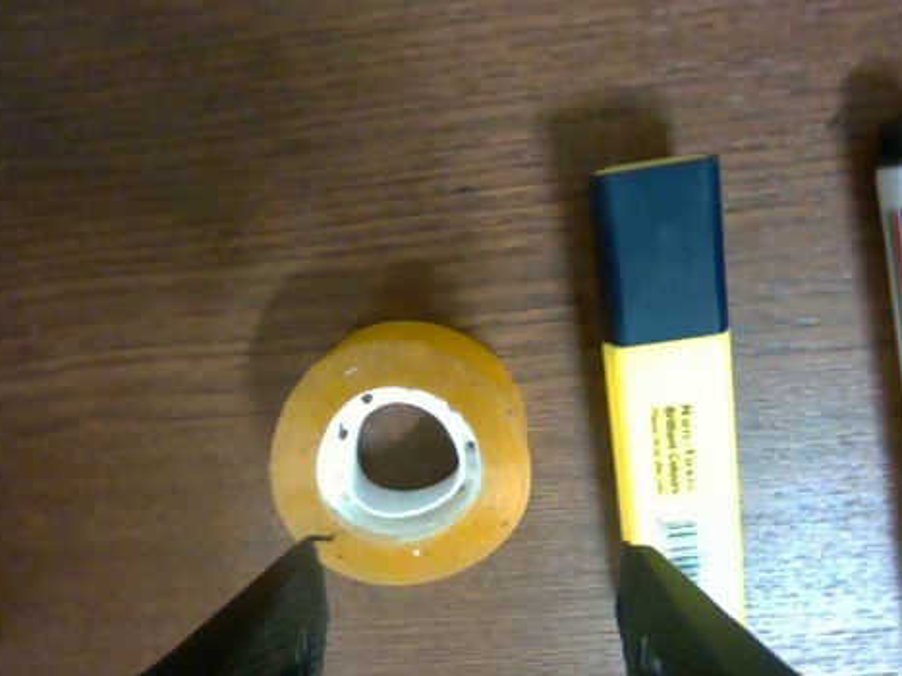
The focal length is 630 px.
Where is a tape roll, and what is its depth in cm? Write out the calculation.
Pixel: (410, 537)
Edge pixels: (273, 453), (528, 453)
Apparent span = 528 − 273 = 255 px
Actual span ≈ 5.4 cm
Depth = focal length × actual span ÷ apparent span = 630 × 5.4 ÷ 255 = 13.3 cm
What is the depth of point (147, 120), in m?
0.136
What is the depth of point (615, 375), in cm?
12.7
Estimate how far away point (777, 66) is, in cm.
12.6
